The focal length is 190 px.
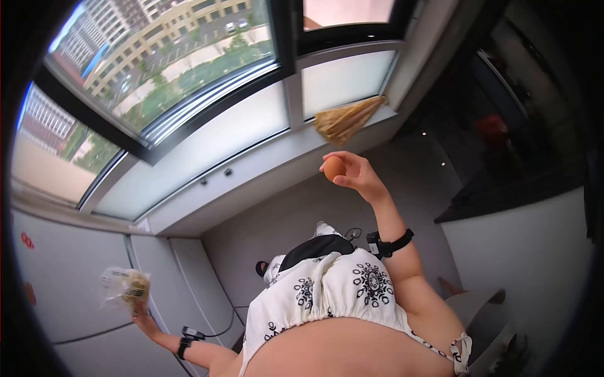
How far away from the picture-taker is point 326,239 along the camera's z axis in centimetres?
56.7

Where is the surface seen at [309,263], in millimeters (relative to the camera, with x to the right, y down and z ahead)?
(9, 151, 405)

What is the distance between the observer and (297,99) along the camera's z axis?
77.2 cm

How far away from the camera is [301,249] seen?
1.850ft

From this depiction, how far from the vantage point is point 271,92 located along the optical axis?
68.6 centimetres

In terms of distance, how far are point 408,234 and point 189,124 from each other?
61.9cm

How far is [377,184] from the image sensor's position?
0.365m

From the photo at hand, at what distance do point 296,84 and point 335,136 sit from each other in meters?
0.362

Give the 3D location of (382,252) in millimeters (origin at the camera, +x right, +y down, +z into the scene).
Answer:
(183, 136, 415)

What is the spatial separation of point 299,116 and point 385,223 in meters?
0.719

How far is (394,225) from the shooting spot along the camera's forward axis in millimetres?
379

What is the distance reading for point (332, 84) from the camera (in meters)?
0.775

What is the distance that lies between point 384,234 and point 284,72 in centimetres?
49.6

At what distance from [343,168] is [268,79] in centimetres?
33.0

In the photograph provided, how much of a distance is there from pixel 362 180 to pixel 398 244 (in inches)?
6.64

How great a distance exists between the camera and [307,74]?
2.107 feet

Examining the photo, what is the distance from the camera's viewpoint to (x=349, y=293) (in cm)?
23.4

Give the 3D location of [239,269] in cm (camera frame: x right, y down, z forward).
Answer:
(-51.6, 59.1, 138.3)
